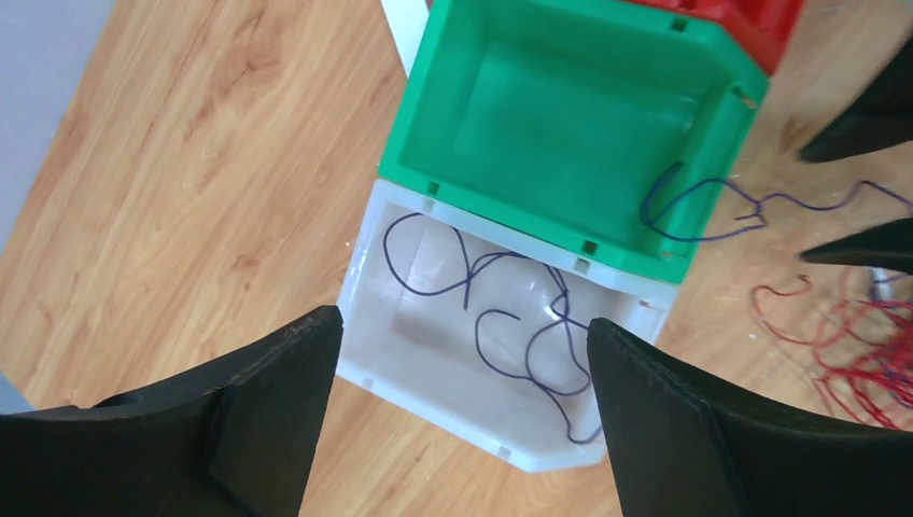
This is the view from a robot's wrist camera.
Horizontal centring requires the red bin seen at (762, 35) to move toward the left.
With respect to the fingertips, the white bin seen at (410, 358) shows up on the left side of the frame.
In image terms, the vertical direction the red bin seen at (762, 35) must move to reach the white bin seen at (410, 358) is down.
